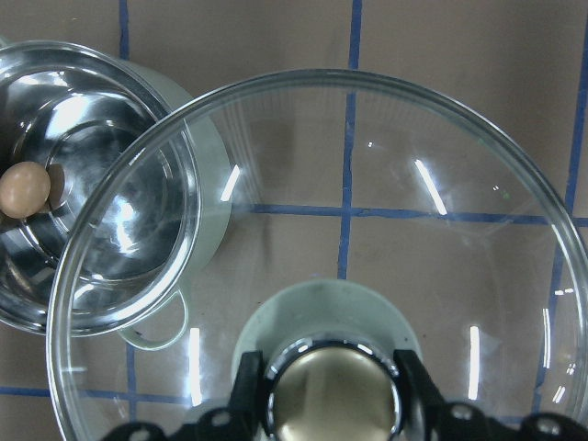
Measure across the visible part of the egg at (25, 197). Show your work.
Actual span ≈ 5.3 cm
Opposite edges: (25, 162), (25, 217)
Span in the image = 217 − 162 = 55 px
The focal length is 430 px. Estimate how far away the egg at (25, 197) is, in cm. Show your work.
Distance = focal length × actual span ÷ span in the image = 430 × 5.3 ÷ 55 = 41.4 cm
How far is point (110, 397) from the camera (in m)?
0.513
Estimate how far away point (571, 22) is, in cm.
42.3
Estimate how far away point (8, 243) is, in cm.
40.4
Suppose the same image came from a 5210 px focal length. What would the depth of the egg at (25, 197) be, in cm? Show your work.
Distance = focal length × actual span ÷ span in the image = 5210 × 5.3 ÷ 55 = 502.1 cm
